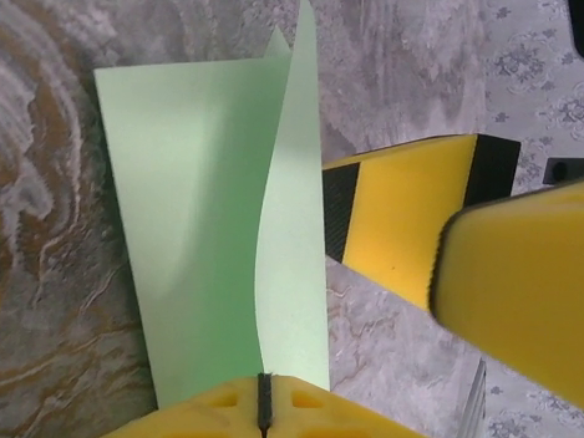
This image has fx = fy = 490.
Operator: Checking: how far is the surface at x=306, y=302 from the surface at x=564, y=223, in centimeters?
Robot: roughly 6.7 centimeters
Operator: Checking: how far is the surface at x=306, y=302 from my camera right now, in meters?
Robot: I'd estimate 0.113 meters.
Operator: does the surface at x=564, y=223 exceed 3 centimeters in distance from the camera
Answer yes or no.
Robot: yes
